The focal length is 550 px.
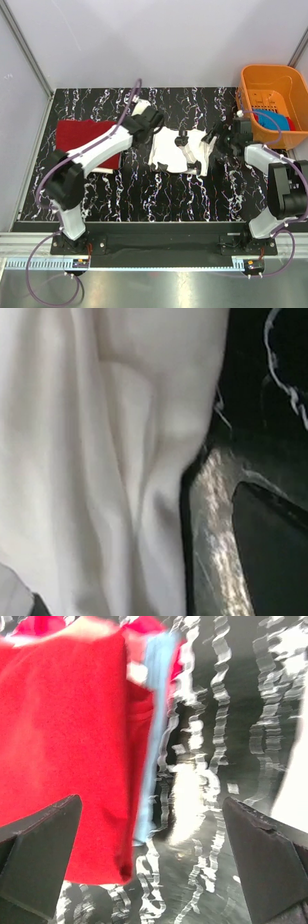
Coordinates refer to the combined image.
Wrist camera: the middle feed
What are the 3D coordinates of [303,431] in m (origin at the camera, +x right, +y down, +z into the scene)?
(0.046, -0.010, 0.176)

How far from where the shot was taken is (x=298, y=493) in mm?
181

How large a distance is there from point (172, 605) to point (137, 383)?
0.083 metres

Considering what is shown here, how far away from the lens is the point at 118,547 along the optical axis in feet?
0.622

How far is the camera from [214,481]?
19.4 cm

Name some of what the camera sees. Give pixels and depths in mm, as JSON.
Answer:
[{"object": "white t-shirt", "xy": [49, 393], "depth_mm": 179}]

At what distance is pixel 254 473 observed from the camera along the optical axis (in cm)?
18.6

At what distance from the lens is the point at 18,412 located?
183 mm

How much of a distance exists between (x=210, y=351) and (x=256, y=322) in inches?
0.65

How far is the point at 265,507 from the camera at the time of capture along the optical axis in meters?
0.129

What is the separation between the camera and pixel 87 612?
0.612 feet

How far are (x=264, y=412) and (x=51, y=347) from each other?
0.072 meters

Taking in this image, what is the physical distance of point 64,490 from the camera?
0.180 metres

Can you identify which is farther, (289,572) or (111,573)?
(111,573)

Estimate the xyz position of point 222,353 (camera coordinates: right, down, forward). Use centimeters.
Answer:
(2.2, -3.5, 17.8)

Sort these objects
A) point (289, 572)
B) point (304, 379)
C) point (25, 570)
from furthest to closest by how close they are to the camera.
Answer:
point (25, 570) → point (304, 379) → point (289, 572)

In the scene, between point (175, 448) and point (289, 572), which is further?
point (175, 448)

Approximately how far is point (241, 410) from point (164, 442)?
0.090 feet
